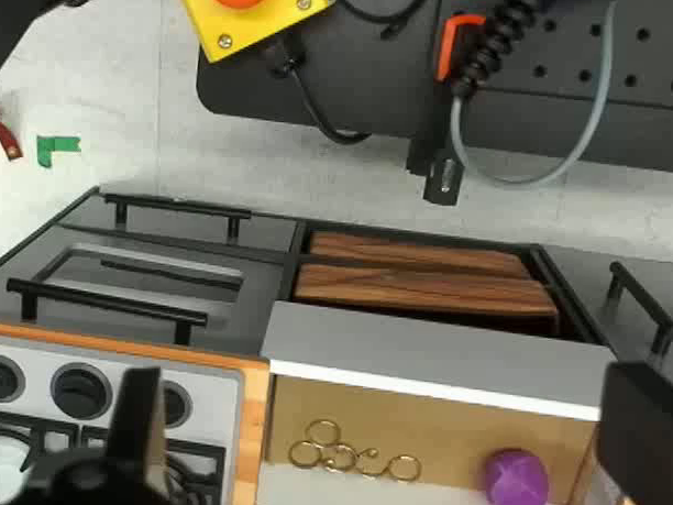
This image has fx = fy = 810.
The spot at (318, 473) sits 869 mm from the camera.
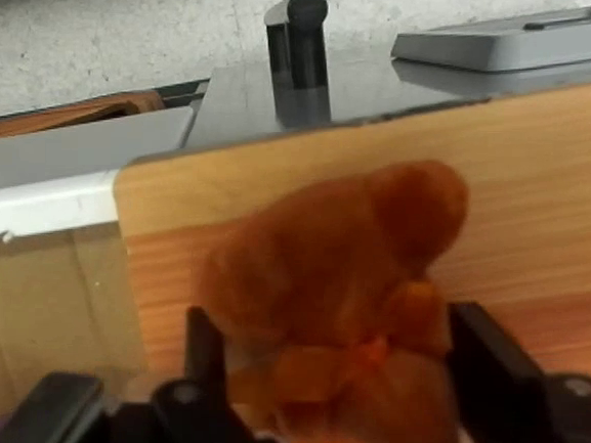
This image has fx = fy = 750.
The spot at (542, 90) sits 173 mm from the camera.
